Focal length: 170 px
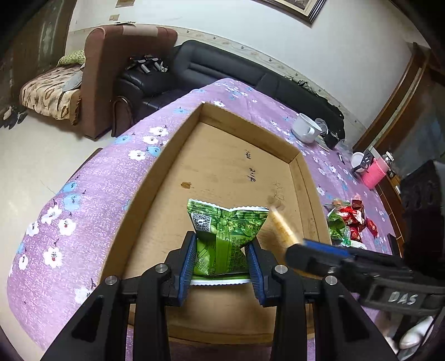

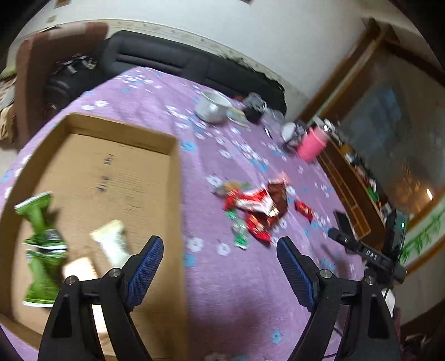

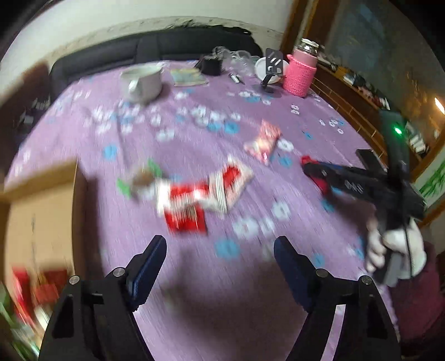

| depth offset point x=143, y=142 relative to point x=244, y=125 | -5.4 centimetres. |
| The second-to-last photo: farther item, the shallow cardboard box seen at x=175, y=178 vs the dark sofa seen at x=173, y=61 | The dark sofa. |
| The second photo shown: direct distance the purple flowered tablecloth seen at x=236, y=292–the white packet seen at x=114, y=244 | 15.3 centimetres. |
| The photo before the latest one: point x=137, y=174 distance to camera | 22.1 centimetres. |
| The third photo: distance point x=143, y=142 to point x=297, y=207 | 22.2 centimetres. |
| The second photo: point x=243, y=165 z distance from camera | 36.0 centimetres. |
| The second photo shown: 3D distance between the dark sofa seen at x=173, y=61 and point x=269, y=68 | 95.6 centimetres. |
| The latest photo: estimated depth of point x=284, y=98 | 38.6 centimetres. |
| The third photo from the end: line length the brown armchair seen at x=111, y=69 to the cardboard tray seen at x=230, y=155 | 119.4 centimetres. |
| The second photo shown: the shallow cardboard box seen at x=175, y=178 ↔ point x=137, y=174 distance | 6.0 centimetres. |
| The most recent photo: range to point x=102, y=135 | 21.2 centimetres. |
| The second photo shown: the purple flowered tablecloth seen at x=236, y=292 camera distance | 18.8 centimetres. |
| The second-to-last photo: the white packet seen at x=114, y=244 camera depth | 13.5 centimetres. |
